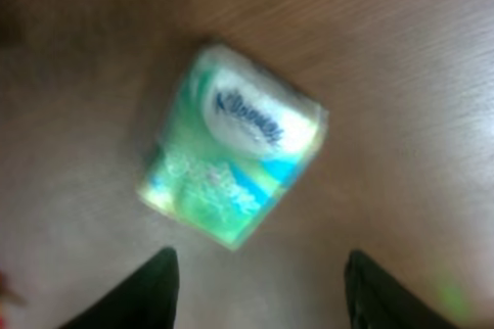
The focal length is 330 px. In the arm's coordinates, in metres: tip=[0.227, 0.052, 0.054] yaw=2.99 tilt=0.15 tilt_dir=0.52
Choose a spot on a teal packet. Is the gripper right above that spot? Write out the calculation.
Teal packet: at (241, 138)
Going straight down, the gripper lands at: (276, 166)
Offset right in the image ~ -0.014 m
Offset up in the image ~ 0.013 m
Image right, in the arm's axes = (cos(yaw), sin(yaw)) = (cos(2.99), sin(2.99)) = (-0.989, 0.151)
Image up, in the arm's axes = (-sin(yaw), cos(yaw)) = (-0.151, -0.989)
Move = offset right * image right + offset up * image up = -0.014 * (-0.989, 0.151) + 0.013 * (-0.151, -0.989) = (0.012, -0.015) m
Target = tip + move = (0.227, 0.052) + (0.012, -0.015) = (0.239, 0.037) m
Distance to move = sqrt(0.012**2 + (-0.015)**2) = 0.019 m
Lined up (within 0.02 m)? 0.019 < 0.02, so yes
